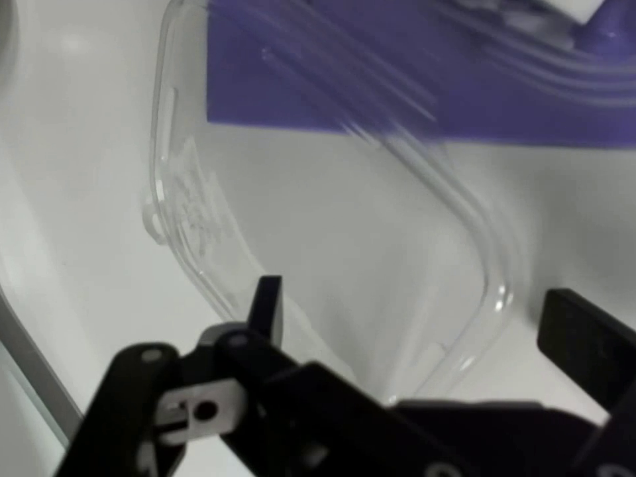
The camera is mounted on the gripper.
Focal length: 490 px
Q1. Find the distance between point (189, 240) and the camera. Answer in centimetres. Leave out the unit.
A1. 27.1

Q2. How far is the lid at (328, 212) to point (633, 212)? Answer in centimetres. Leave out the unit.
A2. 11.2

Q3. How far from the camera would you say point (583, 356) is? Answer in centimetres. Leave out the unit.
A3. 13.4

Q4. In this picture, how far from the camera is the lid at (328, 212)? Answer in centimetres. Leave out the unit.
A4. 21.1

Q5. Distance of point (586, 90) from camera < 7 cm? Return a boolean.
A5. false

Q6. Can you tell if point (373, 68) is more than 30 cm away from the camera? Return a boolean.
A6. false

